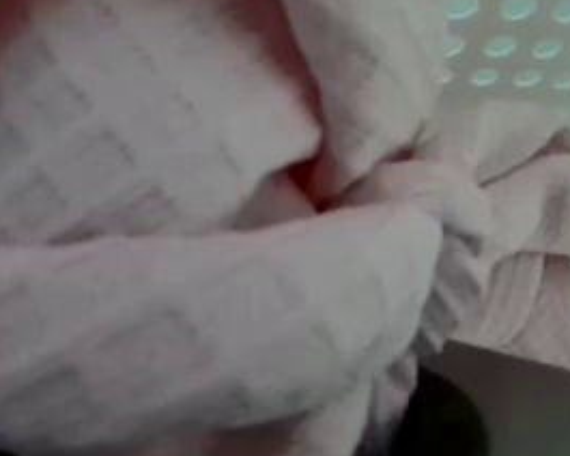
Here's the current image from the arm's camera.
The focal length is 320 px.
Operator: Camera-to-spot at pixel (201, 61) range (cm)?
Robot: 7.4 cm
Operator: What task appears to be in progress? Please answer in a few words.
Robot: Possibly handling or folding fabric.
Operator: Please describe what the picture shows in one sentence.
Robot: The picture shows a close view of bunched, pale pinkish fabric with a grid-like texture, with a perforated light-coloured panel at the upper right and a dark object at the lower right.
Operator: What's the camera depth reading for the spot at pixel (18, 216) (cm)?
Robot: 6.3 cm
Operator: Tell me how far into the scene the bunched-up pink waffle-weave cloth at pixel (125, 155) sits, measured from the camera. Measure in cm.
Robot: 7.0 cm
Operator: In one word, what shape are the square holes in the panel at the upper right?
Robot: Round
